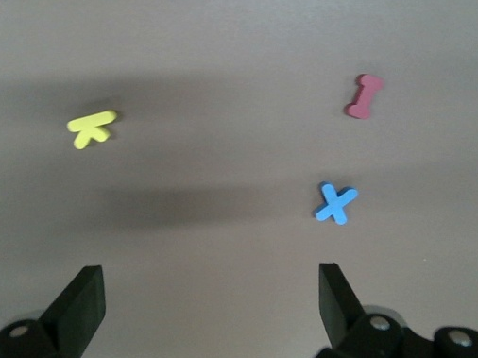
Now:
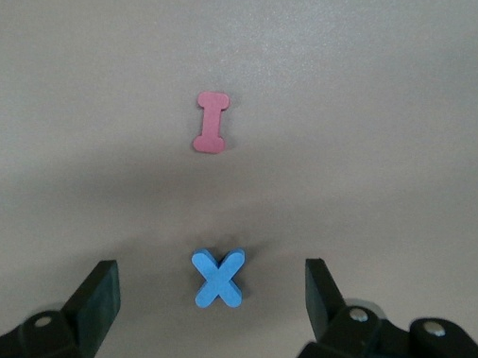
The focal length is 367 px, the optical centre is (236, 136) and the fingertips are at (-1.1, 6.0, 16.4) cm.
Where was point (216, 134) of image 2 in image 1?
[366, 106]
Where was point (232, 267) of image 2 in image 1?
[347, 199]
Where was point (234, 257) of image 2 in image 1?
[350, 192]
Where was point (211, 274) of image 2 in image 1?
[332, 200]
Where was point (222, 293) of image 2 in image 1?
[335, 214]
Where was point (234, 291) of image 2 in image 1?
[343, 214]
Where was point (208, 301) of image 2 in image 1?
[324, 217]
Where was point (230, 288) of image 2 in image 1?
[341, 212]
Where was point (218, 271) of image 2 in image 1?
[337, 198]
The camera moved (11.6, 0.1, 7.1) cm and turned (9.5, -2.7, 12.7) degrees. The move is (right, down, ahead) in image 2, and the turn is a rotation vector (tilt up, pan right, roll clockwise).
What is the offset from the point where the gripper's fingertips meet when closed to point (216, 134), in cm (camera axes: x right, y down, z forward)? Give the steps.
In image 1: (366, 106)
Lens distortion: small
With the camera's turn undone = (366, 106) rotated by (-9.5, 2.7, -12.7) degrees = (382, 136)
Parallax in x = 382 − 216 = 166 px
Pixels from centre = 382 − 236 = 146 px
Depth = (focal length × move right − pixels from centre × move ahead) ÷ parallax = (367 × 11.6 − 146 × 7.1) ÷ 166 = (4257.2 − 1036.6) ÷ 166 = 3220.6 ÷ 166 = 19.4 cm
Right of the camera = (x − centre x) × depth ÷ focal length = (216 − 236) × 19.4 ÷ 367 = -1.1 cm
Down from the camera = (y − centre y) × depth ÷ focal length = (134 − 136) × 19.4 ÷ 367 = -0.1 cm
From the fingertips = (right, down, depth) − fingertips = (-1.1, -0.1, 19.4) − (-1.1, 6.0, 16.4) = (0.0, -6.1, 3.0) cm
Would closing now pinch that exact spot? no
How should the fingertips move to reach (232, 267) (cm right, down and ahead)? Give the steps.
In image 1: (347, 199)
Lens distortion: small
With the camera's turn undone = (347, 199) rotated by (-9.5, 2.7, -12.7) degrees = (389, 235)
Parallax in x = 389 − 232 = 157 px
Pixels from centre = 389 − 236 = 153 px
Depth = (focal length × move right − pixels from centre × move ahead) ÷ parallax = (367 × 11.6 − 153 × 7.1) ÷ 157 = (4257.2 − 1086.3) ÷ 157 = 3170.9 ÷ 157 = 20.2 cm
Right of the camera = (x − centre x) × depth ÷ focal length = (232 − 236) × 20.2 ÷ 367 = -0.2 cm
Down from the camera = (y − centre y) × depth ÷ focal length = (267 − 136) × 20.2 ÷ 367 = 7.2 cm
From the fingertips = (right, down, depth) − fingertips = (-0.2, 7.2, 20.2) − (-1.1, 6.0, 16.4) = (0.9, 1.2, 3.8) cm
Would closing now pinch that exact spot? no
